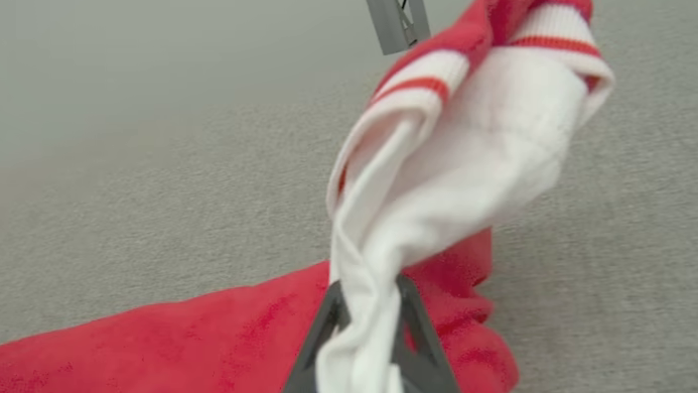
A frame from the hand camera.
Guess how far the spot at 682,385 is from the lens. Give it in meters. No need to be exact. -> 0.13 m
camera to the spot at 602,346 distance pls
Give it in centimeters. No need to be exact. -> 14 cm
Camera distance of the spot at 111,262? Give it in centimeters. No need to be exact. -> 26 cm
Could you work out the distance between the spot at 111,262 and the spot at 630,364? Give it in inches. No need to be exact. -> 9 in
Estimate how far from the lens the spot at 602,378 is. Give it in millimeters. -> 138 mm
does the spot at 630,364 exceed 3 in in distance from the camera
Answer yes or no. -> yes
